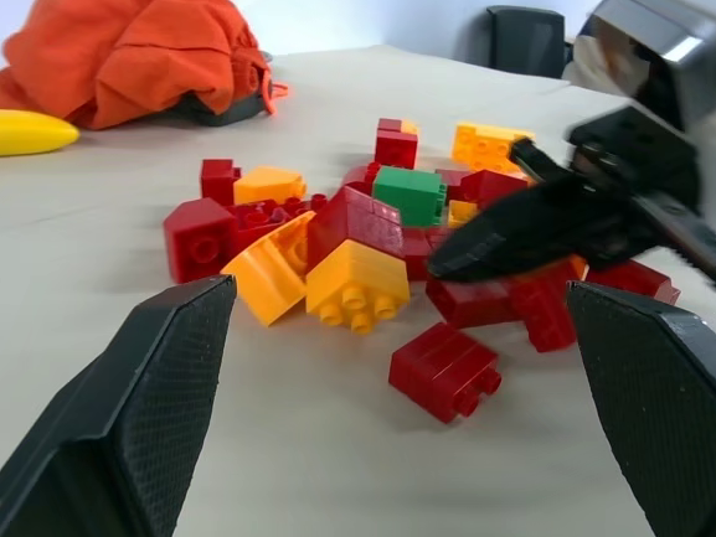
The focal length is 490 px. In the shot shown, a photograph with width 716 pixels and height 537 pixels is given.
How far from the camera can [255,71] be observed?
1.518 feet

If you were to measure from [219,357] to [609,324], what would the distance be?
72 millimetres

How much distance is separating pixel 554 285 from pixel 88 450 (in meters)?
0.200

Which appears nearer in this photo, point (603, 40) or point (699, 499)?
point (699, 499)

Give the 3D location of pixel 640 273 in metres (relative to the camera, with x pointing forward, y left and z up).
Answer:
(0.241, -0.142, -0.002)

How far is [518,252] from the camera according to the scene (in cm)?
19.5

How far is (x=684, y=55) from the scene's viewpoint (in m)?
0.145

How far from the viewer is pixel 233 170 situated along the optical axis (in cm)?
29.7

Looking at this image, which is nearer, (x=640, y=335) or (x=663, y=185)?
(x=640, y=335)

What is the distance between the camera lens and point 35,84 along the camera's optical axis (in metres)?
0.401

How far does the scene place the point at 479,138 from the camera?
39.7 centimetres

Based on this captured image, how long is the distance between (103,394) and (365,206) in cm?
17.9

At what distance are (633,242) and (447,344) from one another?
86 millimetres

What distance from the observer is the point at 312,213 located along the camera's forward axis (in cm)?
25.0

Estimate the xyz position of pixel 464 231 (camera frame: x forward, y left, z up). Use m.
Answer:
(0.206, -0.045, 0.016)

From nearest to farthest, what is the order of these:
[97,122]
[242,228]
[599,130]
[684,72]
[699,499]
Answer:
[699,499]
[684,72]
[599,130]
[242,228]
[97,122]

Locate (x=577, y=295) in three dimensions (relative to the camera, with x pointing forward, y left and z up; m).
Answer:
(0.101, -0.046, -0.006)

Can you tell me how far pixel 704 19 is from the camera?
0.469ft

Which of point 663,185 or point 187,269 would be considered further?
point 187,269

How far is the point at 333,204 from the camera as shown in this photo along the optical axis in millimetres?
231

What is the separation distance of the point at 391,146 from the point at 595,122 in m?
0.203

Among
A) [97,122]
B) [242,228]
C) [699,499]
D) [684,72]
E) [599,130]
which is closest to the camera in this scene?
[699,499]

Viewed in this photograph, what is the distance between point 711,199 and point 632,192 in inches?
1.56
